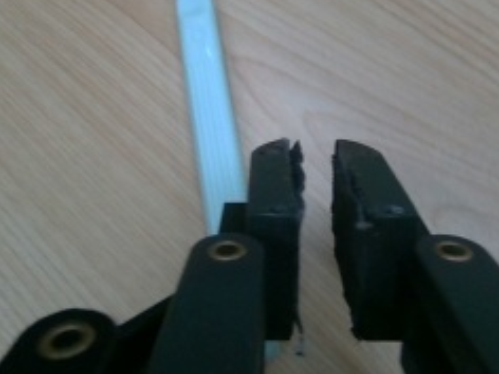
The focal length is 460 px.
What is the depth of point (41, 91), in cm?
14.7
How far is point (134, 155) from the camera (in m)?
0.14
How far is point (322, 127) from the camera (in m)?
0.14
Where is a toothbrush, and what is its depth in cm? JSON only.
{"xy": [218, 159], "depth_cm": 13.1}
